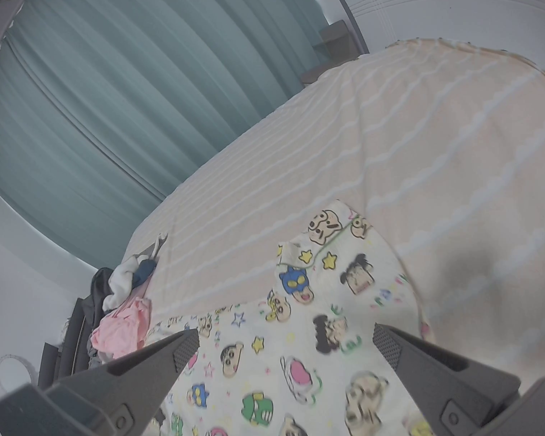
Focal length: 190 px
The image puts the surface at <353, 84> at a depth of forty-one centimetres.
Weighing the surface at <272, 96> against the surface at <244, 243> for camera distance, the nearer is the surface at <244, 243>.
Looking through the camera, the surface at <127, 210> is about one hundred forty-six centimetres away.
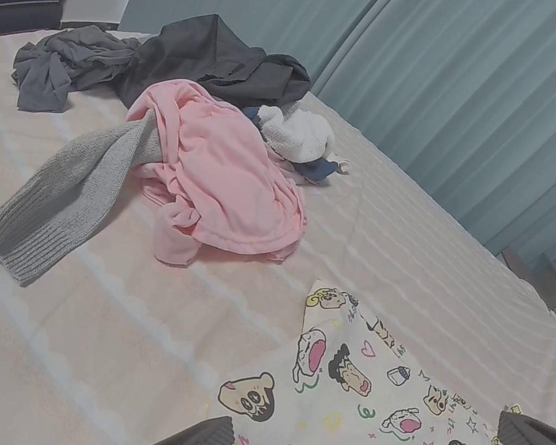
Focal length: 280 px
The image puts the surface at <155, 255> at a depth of twenty-eight centimetres.
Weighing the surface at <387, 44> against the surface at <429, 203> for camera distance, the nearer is the surface at <429, 203>.
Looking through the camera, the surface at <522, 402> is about thirty-four centimetres away.
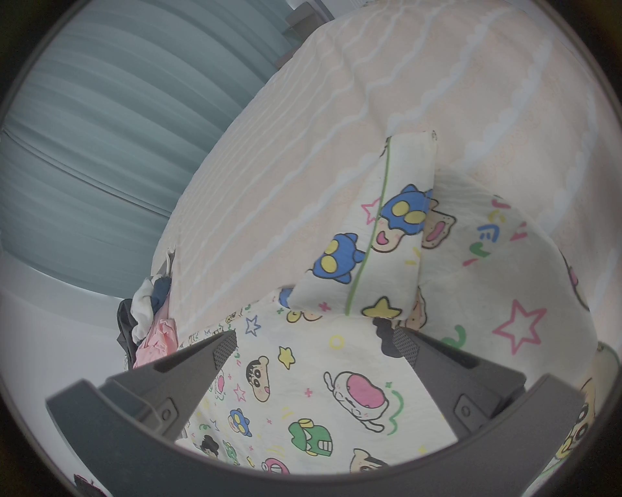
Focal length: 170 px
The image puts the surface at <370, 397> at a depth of nine centimetres.
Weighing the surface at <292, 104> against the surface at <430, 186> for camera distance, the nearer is the surface at <430, 186>.
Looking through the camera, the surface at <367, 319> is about eleven centimetres away.
